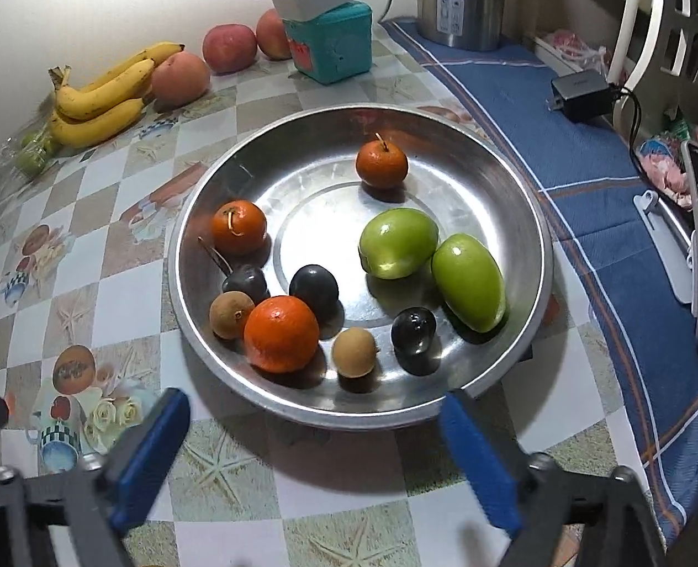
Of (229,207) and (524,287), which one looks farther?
(229,207)

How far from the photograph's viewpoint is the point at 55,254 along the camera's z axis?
0.800ft

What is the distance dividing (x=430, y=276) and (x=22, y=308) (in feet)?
1.23

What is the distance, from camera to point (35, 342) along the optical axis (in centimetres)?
20.0

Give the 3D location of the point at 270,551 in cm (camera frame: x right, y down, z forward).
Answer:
(-3.7, 14.1, 13.3)

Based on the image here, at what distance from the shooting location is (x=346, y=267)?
214mm

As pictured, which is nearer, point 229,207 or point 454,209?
point 229,207

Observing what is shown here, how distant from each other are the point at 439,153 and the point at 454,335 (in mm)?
141

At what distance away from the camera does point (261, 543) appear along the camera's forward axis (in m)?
0.14

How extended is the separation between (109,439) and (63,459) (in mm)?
53

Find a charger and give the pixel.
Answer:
(583, 94)

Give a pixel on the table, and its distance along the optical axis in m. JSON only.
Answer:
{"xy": [359, 544], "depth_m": 0.135}

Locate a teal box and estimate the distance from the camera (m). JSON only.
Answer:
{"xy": [332, 47], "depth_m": 0.286}

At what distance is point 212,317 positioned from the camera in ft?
0.56

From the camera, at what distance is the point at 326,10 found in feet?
0.81

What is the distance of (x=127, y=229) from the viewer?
0.25m

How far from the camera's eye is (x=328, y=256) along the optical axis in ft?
0.72

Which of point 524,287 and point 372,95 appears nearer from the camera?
point 524,287

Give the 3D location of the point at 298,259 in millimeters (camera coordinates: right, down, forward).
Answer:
(-33, -16, 219)

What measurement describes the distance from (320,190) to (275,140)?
55mm
